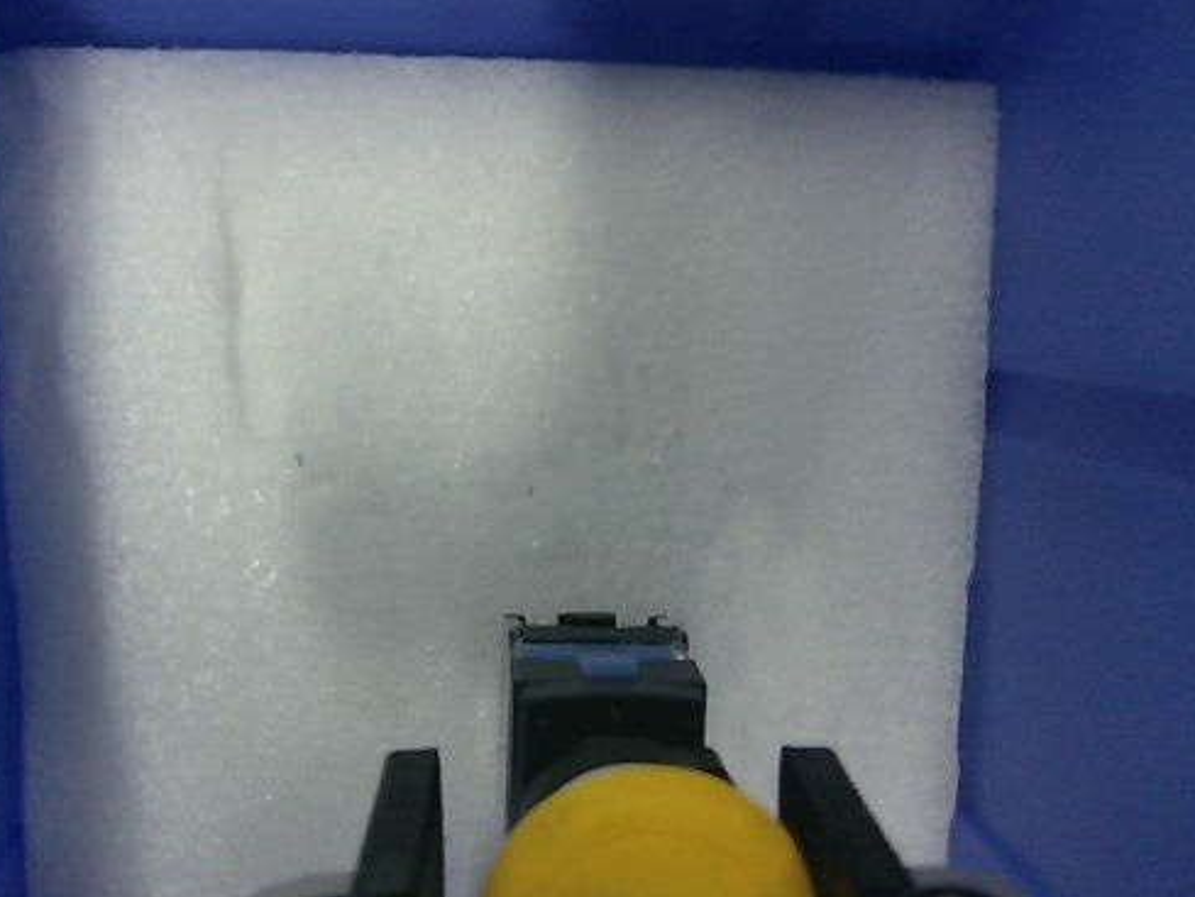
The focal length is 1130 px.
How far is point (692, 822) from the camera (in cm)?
12.9
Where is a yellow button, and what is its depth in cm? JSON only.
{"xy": [646, 883], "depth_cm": 12.6}
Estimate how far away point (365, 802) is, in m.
0.210
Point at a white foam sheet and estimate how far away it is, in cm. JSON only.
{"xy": [397, 353], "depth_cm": 20.2}
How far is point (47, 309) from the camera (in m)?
0.196
